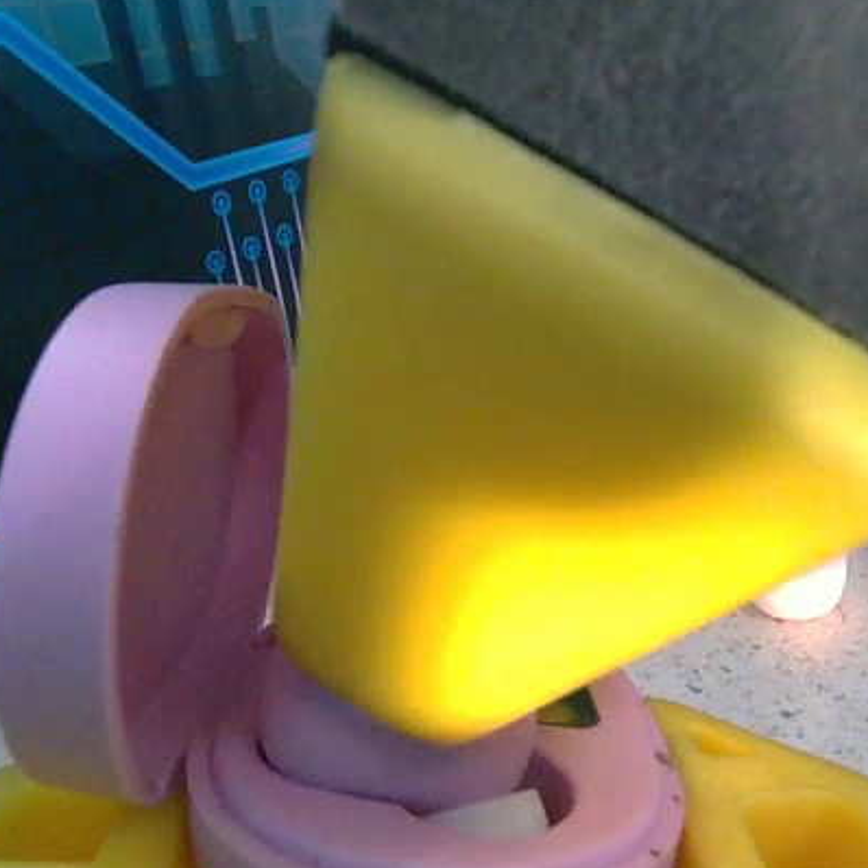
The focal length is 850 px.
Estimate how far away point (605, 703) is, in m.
0.073
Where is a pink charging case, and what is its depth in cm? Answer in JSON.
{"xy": [86, 670], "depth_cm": 4.9}
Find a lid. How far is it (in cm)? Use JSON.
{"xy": [86, 579], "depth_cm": 4.8}
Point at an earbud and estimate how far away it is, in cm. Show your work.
Pixel: (319, 738)
Edges: (263, 706), (519, 779)
Apparent span = sqrt((519 - 263)**2 + (779 - 706)**2) = 266 px
Actual span ~ 1.9 cm
Depth = focal length * actual span / apparent span = 850 * 1.9 / 266 = 6.1 cm
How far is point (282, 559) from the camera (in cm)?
5.4
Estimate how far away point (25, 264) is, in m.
0.512
